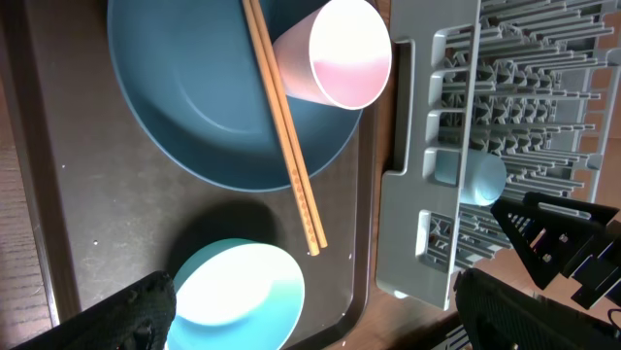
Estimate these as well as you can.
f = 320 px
What translation, sideways and vertical only, points the jaws at the pale pink cup at (333, 52)? Give it in cm. Count left and up as positive.

[-1.7, 5.0]

Please estimate how far the light blue cup at (253, 327) lies ahead of the gripper tips along its pointing axis. Give it in cm.

13.7

How far is it, along the gripper's heading, from the fingertips to the dark blue plate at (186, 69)? Give it in cm.

18.2

